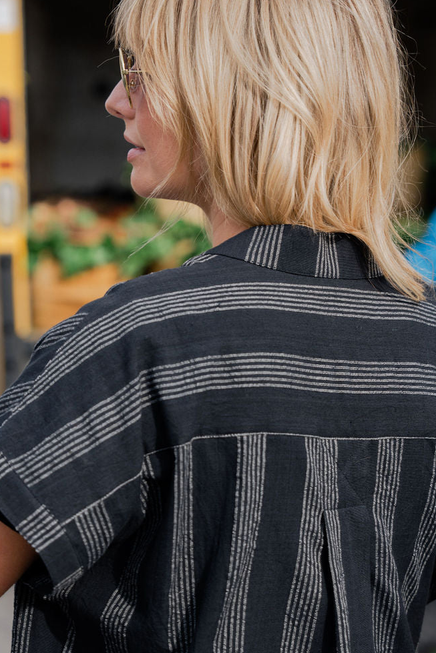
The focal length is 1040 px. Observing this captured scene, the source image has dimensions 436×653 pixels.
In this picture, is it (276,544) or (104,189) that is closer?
(276,544)

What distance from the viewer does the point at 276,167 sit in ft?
3.29

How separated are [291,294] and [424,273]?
0.31 m

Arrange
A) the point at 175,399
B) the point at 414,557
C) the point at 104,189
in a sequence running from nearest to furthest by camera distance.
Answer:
1. the point at 175,399
2. the point at 414,557
3. the point at 104,189

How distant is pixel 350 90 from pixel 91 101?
866 cm

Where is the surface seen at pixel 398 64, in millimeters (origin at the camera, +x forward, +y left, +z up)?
(1140, -196, 284)

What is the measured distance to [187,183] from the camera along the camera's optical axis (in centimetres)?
112

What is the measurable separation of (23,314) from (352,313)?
4110mm

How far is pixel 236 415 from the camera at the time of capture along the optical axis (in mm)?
935

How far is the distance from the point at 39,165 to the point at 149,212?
378 cm

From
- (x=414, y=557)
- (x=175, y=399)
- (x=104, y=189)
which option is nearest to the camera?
(x=175, y=399)

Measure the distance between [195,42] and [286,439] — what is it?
39 centimetres

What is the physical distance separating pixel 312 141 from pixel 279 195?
6cm

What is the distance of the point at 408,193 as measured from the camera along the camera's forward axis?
1407 mm

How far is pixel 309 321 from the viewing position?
0.99 metres

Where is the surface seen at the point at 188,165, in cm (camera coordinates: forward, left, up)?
(109, 3, 17)

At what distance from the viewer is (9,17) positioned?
15.5 ft

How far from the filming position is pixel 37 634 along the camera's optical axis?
103 centimetres

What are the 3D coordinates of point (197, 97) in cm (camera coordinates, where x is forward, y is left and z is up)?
(102, 2, 22)

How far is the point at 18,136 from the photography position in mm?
4745

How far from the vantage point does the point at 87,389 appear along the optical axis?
903 mm

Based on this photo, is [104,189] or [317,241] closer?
[317,241]

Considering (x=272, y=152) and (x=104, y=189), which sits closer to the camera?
(x=272, y=152)
